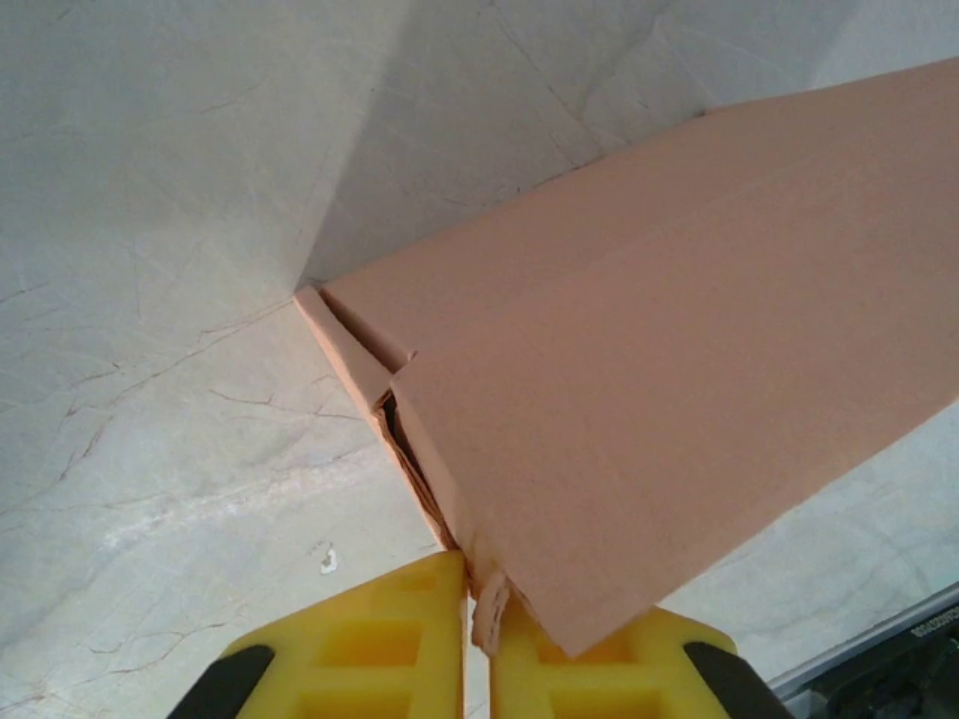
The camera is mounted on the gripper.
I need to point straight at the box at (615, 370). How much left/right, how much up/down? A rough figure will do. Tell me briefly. Slide 2 cm right and 3 cm up.
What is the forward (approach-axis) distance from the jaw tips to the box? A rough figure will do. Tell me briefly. Looks like 1 cm.
